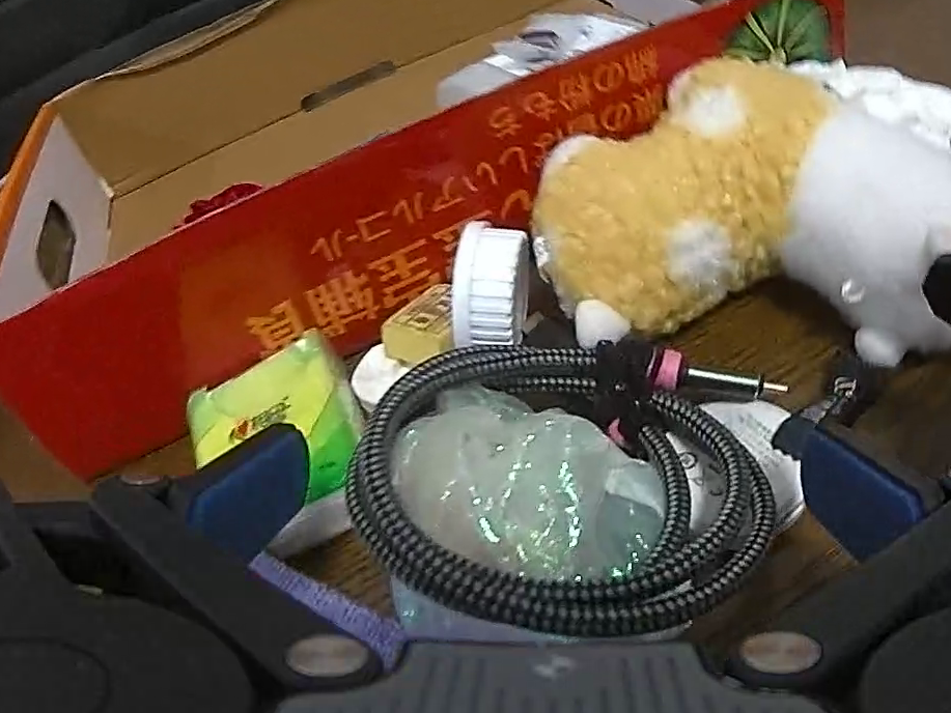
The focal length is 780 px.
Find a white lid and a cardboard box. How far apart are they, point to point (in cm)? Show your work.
White lid: pixel (487, 281), depth ≈ 21.7 cm
Cardboard box: pixel (102, 290), depth ≈ 19.7 cm
Difference in the image plane ≈ 11.2 cm
Depth difference = 21.7 - 19.7 = 2.0 cm
Straight-line distance = √(difference in the image plane² + depth difference²) = √(11.2² + 2.0²) = 11.4 cm
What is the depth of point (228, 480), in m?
0.110
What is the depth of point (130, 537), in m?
0.075
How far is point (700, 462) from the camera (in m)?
0.160
